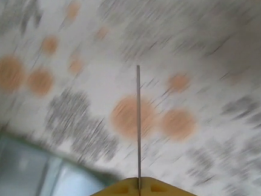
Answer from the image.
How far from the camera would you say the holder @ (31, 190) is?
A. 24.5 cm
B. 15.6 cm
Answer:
A
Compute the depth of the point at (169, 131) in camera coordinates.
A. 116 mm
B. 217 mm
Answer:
B
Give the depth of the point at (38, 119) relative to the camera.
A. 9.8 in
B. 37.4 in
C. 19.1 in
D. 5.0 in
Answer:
A
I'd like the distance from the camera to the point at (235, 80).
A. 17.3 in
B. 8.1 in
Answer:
B
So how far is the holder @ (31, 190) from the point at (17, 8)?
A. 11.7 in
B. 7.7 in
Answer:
B
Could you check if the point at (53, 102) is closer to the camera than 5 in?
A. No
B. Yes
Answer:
A
